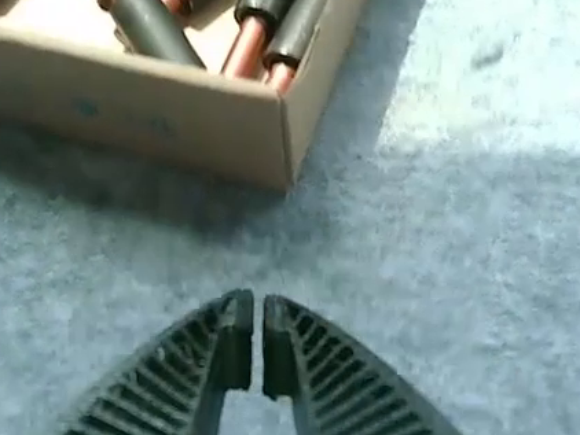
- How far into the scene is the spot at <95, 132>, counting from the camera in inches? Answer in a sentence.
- Its depth is about 7.8 inches.
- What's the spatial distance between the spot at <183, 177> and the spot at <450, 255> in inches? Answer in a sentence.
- I'd say 3.4 inches.
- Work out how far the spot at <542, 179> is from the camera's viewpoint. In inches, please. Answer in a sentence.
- I'd say 7.6 inches.
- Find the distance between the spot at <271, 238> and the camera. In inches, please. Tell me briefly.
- About 7.4 inches from the camera.
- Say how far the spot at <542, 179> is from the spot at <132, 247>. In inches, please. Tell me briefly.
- Just about 5.1 inches.
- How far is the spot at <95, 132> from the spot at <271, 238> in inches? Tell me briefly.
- 2.6 inches or so.
